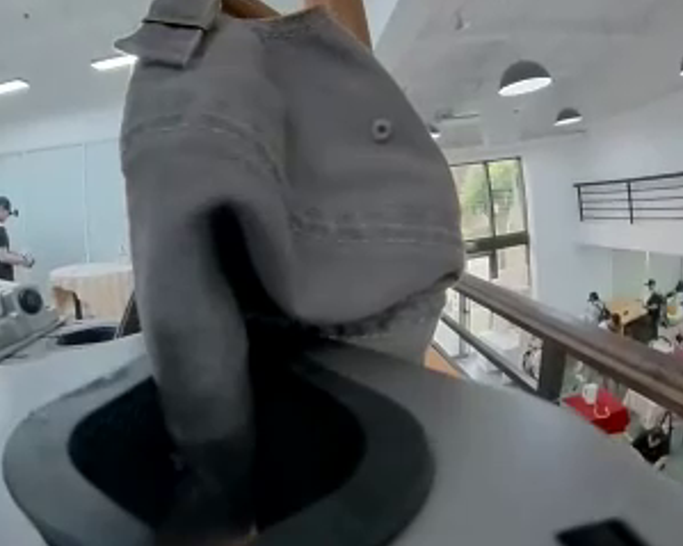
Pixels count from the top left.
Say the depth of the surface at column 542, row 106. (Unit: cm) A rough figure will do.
575 cm
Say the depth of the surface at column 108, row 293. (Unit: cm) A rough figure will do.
284 cm
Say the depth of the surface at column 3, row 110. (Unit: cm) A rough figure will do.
283 cm
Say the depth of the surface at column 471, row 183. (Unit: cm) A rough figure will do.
670 cm
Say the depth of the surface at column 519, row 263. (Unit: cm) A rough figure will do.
713 cm
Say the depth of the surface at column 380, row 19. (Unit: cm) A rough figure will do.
140 cm
